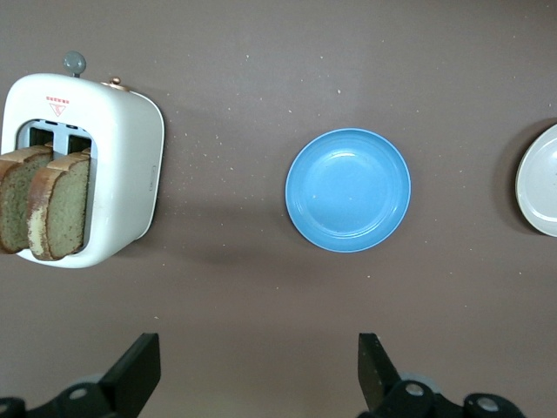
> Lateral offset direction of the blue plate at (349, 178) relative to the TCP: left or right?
Right, no doubt.
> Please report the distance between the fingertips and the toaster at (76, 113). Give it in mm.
About 337 mm from the toaster at (76, 113).
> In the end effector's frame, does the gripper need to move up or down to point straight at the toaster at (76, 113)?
Move up.
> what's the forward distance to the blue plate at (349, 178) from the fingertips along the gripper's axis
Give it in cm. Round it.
That'd be 39 cm.
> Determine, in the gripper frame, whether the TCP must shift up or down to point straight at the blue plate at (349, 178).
Go up.
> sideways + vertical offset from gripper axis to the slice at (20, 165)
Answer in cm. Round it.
Go 25 cm to the left and 9 cm up.
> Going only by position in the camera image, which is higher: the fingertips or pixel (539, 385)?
In the camera image, the fingertips appear higher than pixel (539, 385).
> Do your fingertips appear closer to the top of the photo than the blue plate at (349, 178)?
No.
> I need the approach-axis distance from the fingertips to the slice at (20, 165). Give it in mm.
Roughly 175 mm ahead of the tips.
